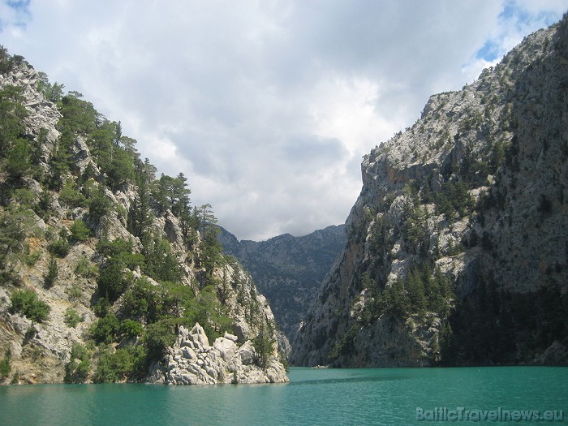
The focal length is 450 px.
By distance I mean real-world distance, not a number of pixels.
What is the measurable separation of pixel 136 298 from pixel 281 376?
26610 millimetres

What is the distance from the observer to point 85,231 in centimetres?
7362

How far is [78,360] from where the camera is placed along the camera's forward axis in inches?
2317

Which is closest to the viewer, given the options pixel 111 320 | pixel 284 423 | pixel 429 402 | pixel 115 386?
pixel 284 423

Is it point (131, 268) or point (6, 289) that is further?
point (131, 268)

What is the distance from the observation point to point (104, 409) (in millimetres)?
36250

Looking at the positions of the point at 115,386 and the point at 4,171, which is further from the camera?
the point at 4,171

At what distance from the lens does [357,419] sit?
3325 cm

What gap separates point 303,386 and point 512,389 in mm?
27816

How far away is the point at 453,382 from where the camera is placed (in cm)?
6019

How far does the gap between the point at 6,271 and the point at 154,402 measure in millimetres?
31821

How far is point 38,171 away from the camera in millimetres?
75375

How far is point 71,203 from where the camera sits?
78.2 metres

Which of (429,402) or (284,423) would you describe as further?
(429,402)

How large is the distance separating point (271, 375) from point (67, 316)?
3118 centimetres

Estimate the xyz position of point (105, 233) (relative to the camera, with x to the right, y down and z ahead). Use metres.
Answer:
(-30.98, 3.53, 77.88)

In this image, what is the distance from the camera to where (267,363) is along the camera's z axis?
7181 centimetres

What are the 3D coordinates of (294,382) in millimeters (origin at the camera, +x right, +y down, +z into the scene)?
(1806, 27957, 73812)

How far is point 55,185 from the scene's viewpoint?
78.1 metres

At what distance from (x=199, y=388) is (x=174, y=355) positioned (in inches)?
336

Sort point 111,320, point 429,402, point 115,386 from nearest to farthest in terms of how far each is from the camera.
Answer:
1. point 429,402
2. point 115,386
3. point 111,320

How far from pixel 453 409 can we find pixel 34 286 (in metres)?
55.1

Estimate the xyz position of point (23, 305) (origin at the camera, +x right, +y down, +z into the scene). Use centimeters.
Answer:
(-3255, 1154, 5588)
